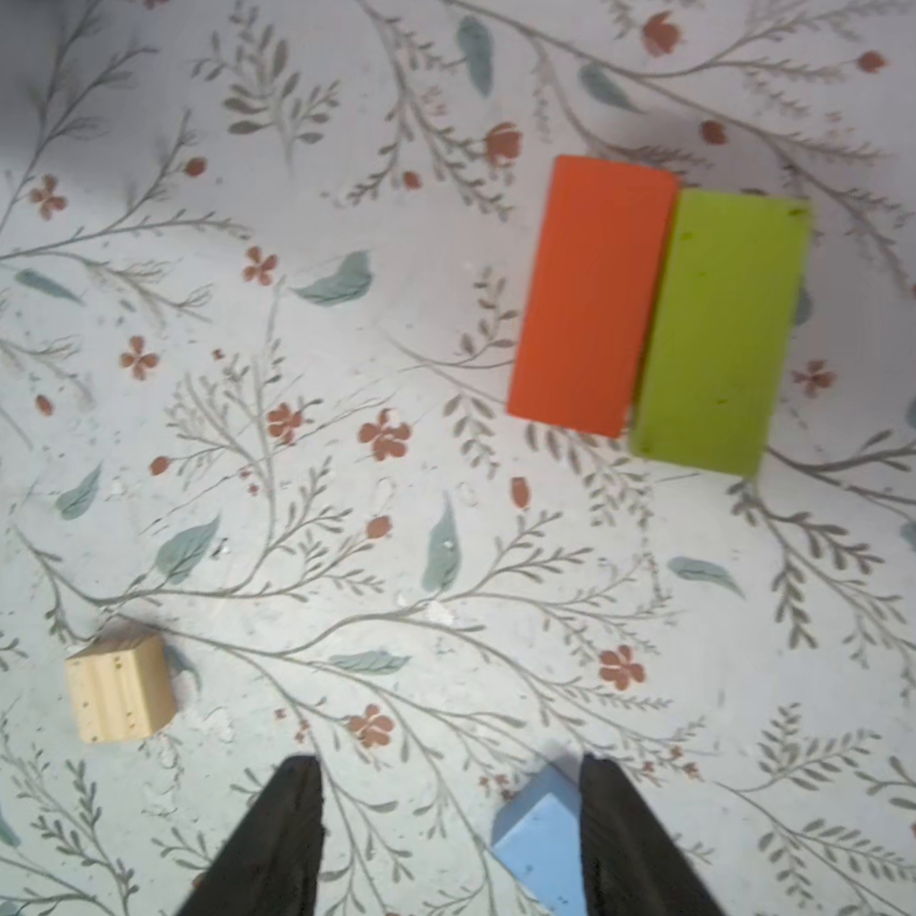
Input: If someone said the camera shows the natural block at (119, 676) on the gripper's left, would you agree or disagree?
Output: Agree.
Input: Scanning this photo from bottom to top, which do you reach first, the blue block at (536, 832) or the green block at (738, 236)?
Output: The blue block.
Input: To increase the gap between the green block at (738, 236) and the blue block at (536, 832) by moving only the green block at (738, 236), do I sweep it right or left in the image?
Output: Right.
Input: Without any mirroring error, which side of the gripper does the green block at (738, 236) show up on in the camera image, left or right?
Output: Right.
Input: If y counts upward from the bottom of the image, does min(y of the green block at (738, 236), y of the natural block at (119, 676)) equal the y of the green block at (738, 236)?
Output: No.
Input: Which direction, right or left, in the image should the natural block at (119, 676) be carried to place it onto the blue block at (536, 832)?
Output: Right.
